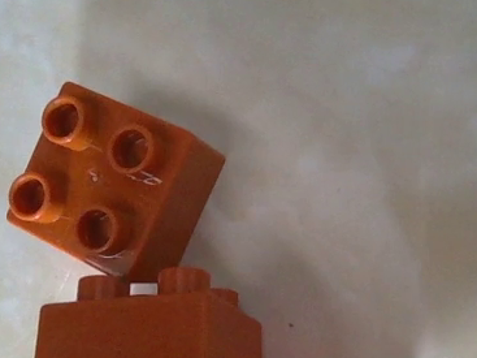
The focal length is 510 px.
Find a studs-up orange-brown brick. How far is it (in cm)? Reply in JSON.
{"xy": [116, 182], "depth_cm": 9.8}
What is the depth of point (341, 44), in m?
0.110
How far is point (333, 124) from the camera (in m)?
0.109
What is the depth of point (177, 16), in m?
0.120
